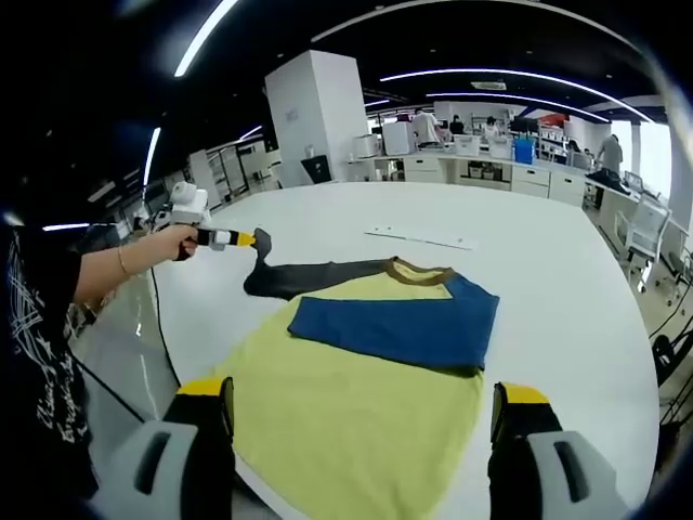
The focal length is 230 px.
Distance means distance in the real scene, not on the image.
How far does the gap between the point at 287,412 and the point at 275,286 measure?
296 mm

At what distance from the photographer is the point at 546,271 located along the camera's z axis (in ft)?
1.18

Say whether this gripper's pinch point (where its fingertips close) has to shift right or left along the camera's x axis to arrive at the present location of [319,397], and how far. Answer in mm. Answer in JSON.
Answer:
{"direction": "left", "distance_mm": 60}

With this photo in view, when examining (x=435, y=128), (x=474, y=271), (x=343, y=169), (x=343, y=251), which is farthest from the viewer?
(x=435, y=128)

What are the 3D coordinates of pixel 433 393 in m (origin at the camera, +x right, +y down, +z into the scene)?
(0.087, 0.136, 0.231)

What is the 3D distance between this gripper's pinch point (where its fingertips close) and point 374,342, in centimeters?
18.7

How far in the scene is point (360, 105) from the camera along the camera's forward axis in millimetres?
2697

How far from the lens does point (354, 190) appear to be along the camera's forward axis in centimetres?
111.2

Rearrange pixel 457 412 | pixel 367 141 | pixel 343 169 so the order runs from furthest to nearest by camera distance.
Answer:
1. pixel 343 169
2. pixel 367 141
3. pixel 457 412

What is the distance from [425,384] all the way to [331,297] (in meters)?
0.23

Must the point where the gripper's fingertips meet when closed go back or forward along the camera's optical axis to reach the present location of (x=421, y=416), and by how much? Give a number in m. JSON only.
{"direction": "forward", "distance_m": 0.083}

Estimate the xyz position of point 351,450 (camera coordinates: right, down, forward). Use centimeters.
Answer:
(-0.8, 18.4, 19.1)

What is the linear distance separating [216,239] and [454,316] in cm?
41.7

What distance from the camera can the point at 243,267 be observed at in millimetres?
605

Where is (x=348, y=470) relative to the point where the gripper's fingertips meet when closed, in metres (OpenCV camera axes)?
(-0.022, 0.143, 0.043)

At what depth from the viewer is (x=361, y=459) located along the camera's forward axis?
180 millimetres

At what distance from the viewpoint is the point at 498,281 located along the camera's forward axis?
369 mm

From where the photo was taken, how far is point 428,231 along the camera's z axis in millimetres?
584

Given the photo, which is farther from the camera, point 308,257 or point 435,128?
point 435,128

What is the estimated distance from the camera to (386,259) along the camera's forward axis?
0.48 metres

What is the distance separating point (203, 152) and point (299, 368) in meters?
6.48

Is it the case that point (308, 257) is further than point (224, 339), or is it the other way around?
point (308, 257)

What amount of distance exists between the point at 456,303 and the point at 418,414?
19.0 cm

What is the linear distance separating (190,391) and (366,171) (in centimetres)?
327.9

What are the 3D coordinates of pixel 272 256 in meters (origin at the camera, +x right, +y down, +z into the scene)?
(-0.249, -0.059, 0.622)

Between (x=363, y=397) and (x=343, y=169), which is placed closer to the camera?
(x=363, y=397)

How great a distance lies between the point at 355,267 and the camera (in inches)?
19.21
